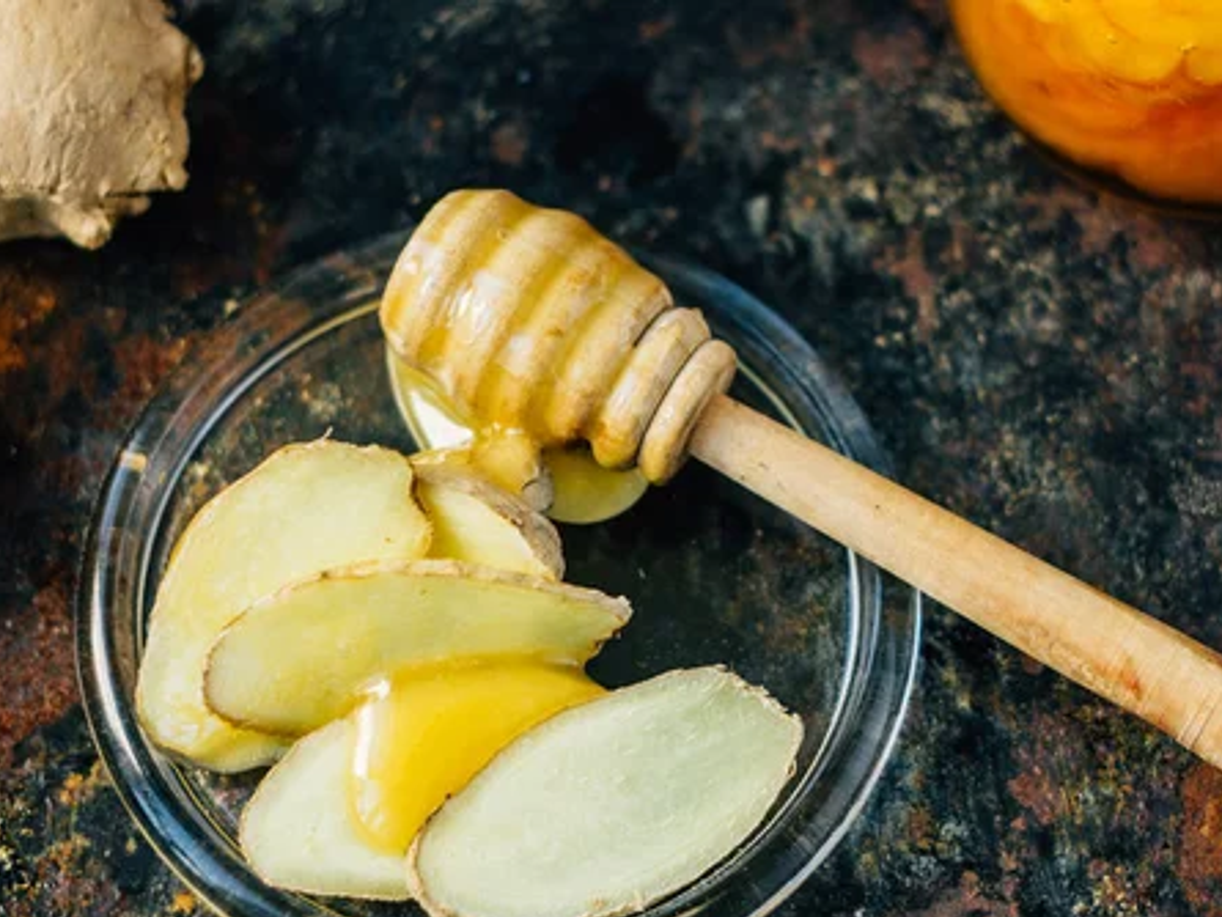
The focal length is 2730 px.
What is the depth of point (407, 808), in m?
0.341
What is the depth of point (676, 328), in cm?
36.0
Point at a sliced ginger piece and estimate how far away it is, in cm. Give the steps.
Pixel: (391, 638)
Edge pixels: (204, 676), (621, 599)
Span in pixels = sqrt((621 - 204)^2 + (676 - 599)^2) = 424 px
Physical span: about 5.4 cm
Distance from the camera = focal length * physical span / span in pixels = 2730 * 5.4 / 424 = 34.8 cm
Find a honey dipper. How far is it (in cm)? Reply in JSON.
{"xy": [671, 404], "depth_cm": 36.0}
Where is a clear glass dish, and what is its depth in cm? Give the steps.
Pixel: (646, 558)
Edge pixels: (86, 558), (902, 706)
Span in pixels = sqrt((902 - 86)^2 + (706 - 558)^2) = 829 px
Physical span: about 11.4 cm
Distance from the camera = focal length * physical span / span in pixels = 2730 * 11.4 / 829 = 37.5 cm
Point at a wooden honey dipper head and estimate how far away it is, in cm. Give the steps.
Pixel: (553, 330)
Edge pixels: (405, 248), (701, 415)
Span in pixels = sqrt((701 - 405)^2 + (415 - 248)^2) = 340 px
Physical span: about 4.5 cm
Distance from the camera = focal length * physical span / span in pixels = 2730 * 4.5 / 340 = 36.1 cm
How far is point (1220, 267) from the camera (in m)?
0.401
